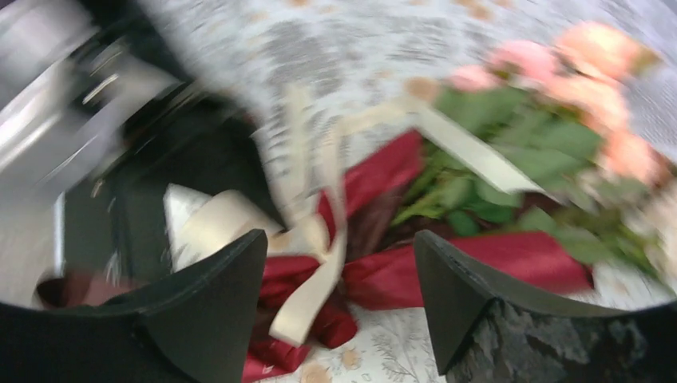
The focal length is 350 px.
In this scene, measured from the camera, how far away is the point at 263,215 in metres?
0.248

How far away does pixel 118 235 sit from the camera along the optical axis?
388 millimetres

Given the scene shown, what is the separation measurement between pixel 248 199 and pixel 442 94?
0.254m

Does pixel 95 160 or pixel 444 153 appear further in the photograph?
pixel 444 153

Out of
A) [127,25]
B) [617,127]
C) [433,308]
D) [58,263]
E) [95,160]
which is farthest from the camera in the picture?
[58,263]

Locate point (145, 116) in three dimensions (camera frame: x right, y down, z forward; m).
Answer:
(-0.103, -0.042, 0.181)

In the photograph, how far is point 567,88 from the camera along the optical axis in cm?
32.0

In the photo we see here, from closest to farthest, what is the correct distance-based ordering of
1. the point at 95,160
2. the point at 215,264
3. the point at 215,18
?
the point at 215,264
the point at 95,160
the point at 215,18

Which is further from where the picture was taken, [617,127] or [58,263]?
[58,263]

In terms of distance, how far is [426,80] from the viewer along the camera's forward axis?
0.443 metres

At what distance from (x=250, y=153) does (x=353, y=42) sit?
0.307 meters

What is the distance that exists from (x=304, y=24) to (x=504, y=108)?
309mm

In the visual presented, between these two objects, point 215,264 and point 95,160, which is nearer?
point 215,264

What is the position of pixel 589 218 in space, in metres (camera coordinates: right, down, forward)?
(0.246, 0.023, 0.340)

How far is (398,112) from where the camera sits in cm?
42.7

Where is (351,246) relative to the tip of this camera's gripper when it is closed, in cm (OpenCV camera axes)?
(1.0, 2.9, 17.2)

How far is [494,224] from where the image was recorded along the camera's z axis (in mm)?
351

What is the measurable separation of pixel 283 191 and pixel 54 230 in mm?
270

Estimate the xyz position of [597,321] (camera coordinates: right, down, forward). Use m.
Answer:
(0.033, 0.016, 0.043)

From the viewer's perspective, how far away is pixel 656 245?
29.5 cm

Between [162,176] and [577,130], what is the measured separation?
1.125ft

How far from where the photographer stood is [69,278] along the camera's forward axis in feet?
0.867

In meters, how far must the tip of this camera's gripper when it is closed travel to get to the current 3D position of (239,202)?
0.108

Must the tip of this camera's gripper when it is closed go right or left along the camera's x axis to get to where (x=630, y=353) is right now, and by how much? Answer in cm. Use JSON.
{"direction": "right", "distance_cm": 3.7}

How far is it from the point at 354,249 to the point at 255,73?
291 mm

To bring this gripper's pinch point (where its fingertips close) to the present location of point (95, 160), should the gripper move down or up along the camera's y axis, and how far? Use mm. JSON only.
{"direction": "up", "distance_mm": 33}

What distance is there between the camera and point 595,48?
1.017 feet
